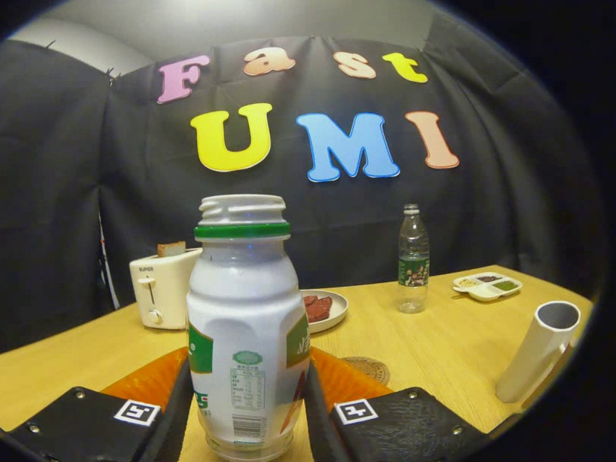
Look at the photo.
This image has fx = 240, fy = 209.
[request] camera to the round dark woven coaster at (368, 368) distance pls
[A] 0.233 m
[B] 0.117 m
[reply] A
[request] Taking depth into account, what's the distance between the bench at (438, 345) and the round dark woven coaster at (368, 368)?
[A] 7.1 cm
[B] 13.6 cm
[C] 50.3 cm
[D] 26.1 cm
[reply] B
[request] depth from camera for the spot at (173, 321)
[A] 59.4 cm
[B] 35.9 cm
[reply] B
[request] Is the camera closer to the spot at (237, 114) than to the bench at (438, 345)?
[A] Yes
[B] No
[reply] B
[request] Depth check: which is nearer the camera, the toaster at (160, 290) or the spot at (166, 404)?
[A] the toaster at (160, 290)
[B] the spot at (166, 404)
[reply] B
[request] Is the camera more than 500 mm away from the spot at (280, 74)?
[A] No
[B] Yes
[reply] B
